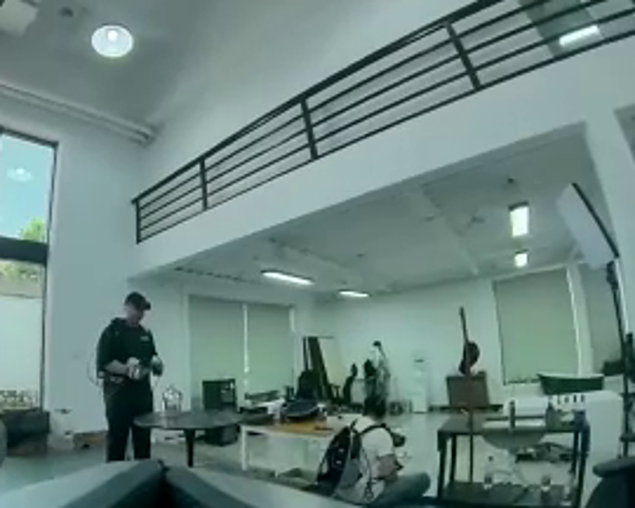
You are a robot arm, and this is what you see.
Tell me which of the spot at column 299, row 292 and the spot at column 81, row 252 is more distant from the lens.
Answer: the spot at column 299, row 292
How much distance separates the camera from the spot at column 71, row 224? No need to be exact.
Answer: 12 feet
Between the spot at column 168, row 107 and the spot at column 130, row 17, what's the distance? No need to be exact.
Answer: 4 feet
